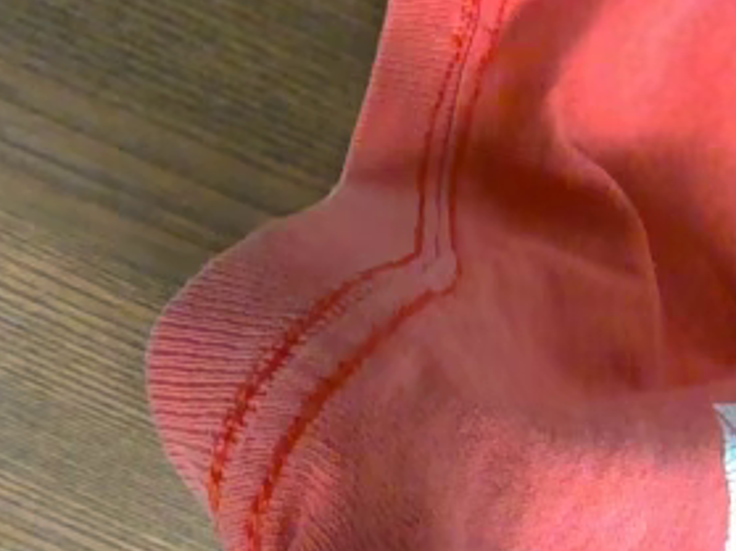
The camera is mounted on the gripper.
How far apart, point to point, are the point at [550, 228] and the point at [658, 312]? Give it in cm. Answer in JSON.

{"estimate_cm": 2.7}

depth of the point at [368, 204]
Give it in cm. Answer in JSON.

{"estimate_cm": 17.1}

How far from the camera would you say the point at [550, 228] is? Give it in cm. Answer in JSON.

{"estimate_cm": 17.8}

